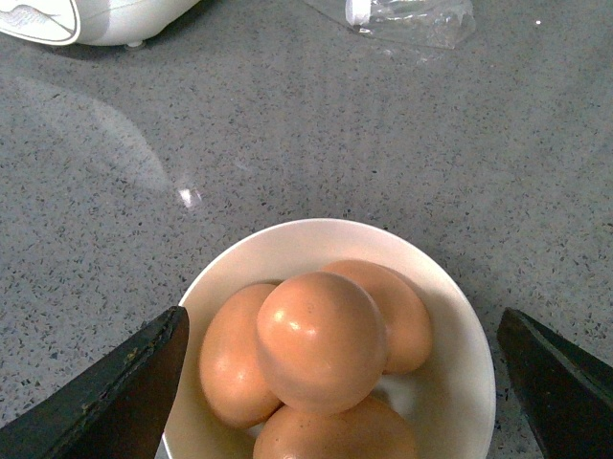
[INFO] estimated depth of the spot at pixel (170, 293): 8.1 inches
[INFO] camera depth of the spot at pixel (470, 155): 10.0 inches
[INFO] depth at the spot at pixel (578, 156): 9.9 inches
[INFO] farther from viewpoint the spot at pixel (455, 57) vs the spot at pixel (11, 176): the spot at pixel (455, 57)
